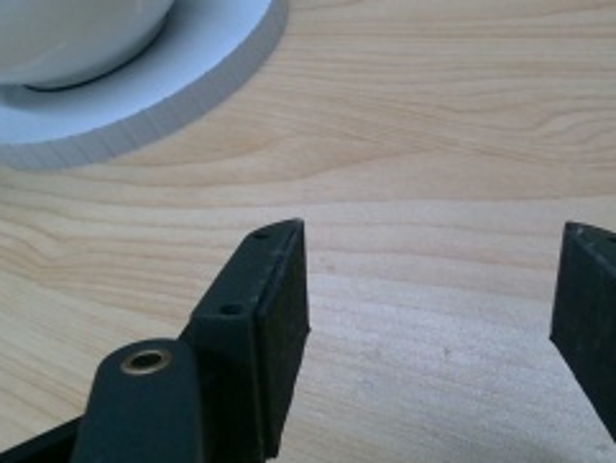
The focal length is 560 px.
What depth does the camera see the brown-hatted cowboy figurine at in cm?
not found
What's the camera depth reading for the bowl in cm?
20.6cm
